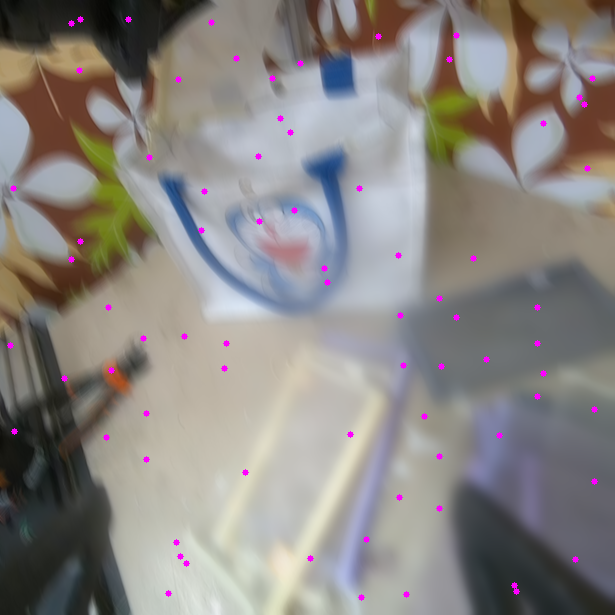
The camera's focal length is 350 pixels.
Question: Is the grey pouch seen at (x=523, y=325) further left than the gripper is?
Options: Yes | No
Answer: No

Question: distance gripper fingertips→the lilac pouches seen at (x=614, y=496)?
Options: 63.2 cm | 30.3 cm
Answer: 30.3 cm

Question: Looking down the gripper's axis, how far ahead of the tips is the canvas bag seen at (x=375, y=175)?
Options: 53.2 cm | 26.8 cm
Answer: 26.8 cm

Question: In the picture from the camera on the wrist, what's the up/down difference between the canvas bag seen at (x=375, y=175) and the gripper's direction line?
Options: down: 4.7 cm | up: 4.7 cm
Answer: up: 4.7 cm

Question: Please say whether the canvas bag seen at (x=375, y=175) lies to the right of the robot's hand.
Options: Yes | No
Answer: Yes

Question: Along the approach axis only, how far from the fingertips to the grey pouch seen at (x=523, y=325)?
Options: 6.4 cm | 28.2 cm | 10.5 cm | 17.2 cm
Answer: 28.2 cm

